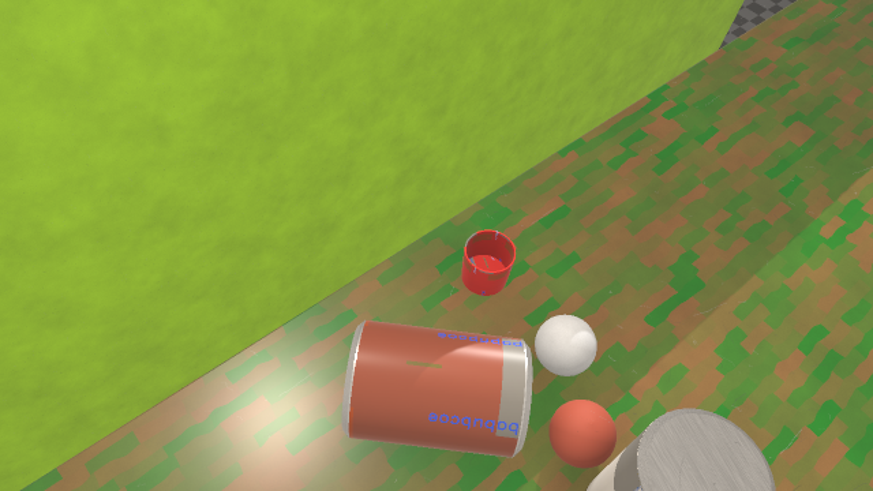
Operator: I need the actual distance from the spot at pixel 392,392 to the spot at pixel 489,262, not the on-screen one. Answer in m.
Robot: Around 0.166 m
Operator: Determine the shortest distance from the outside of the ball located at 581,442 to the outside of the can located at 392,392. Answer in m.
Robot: Around 0.021 m
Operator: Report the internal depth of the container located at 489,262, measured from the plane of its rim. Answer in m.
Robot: Around 0.031 m
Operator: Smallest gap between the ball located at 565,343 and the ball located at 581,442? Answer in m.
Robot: Around 0.020 m
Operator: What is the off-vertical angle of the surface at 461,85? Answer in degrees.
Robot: Around 0 degrees
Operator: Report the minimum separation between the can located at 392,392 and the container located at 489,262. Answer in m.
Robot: Around 0.056 m
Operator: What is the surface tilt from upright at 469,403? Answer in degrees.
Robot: Around 58 degrees
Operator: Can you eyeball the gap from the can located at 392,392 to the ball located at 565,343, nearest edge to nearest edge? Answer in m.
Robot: Around 0.016 m
